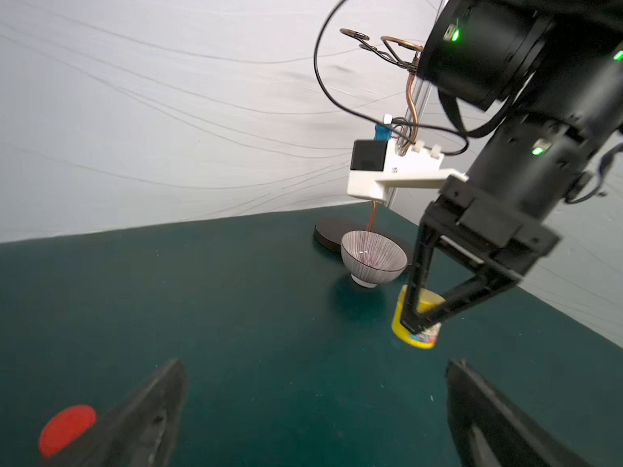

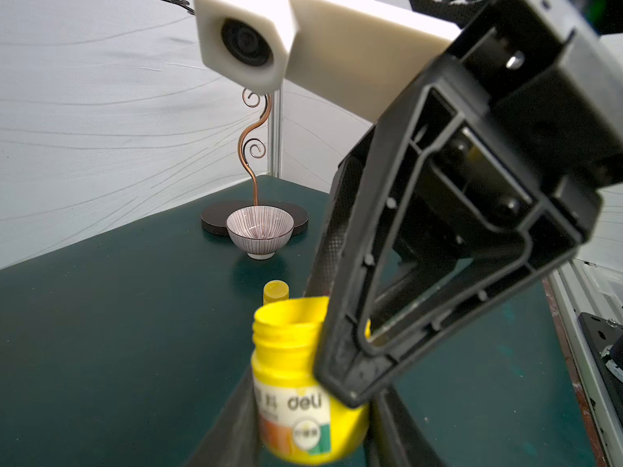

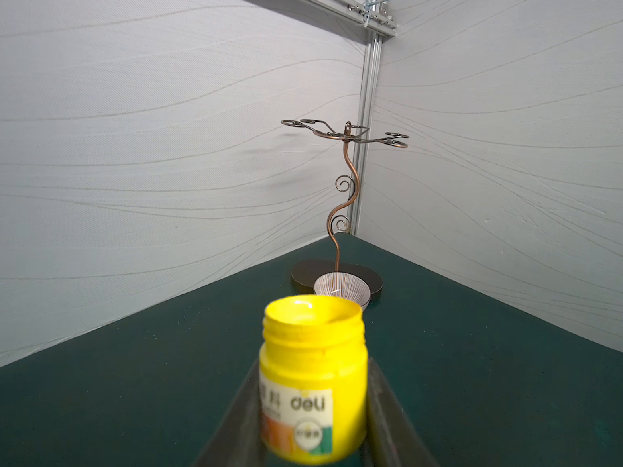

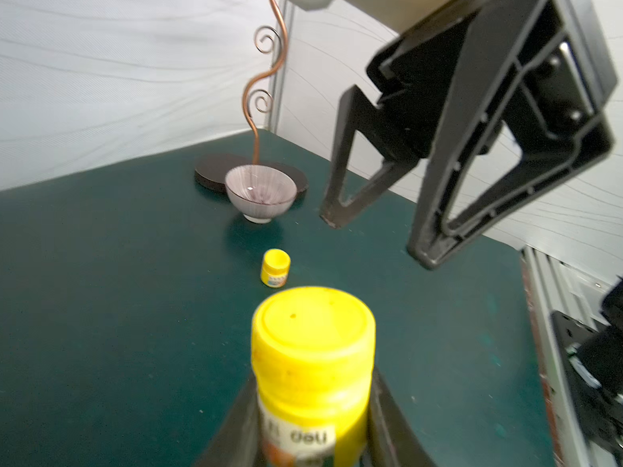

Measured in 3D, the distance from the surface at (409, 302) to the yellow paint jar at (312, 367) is 35.3 centimetres.
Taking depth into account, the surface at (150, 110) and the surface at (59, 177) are 17.9 centimetres apart.
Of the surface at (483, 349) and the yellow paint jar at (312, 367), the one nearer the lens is the yellow paint jar at (312, 367).
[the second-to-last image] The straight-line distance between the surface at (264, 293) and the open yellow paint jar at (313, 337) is 54.4 centimetres.
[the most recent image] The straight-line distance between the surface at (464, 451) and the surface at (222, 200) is 43.8 centimetres.
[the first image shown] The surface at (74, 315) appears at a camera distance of 29.9 centimetres.
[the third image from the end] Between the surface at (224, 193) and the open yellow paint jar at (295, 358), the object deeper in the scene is the surface at (224, 193).
